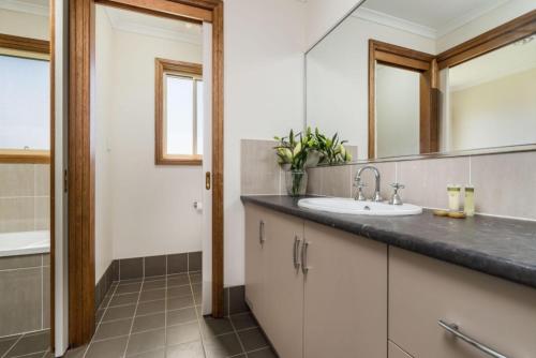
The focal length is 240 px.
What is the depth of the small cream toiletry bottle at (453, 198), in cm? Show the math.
Edges: (453, 185), (453, 211)
Actual size ≈ 9.2 cm
Size in the image = 211 − 185 = 26 px
Depth = focal length × actual size / size in the image = 240 × 9.2 / 26 = 84.9 cm
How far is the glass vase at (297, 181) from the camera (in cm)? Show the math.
Edges: (296, 169), (296, 196)
Actual size ≈ 18.8 cm
Size in the image = 196 − 169 = 27 px
Depth = focal length × actual size / size in the image = 240 × 18.8 / 27 = 167.1 cm
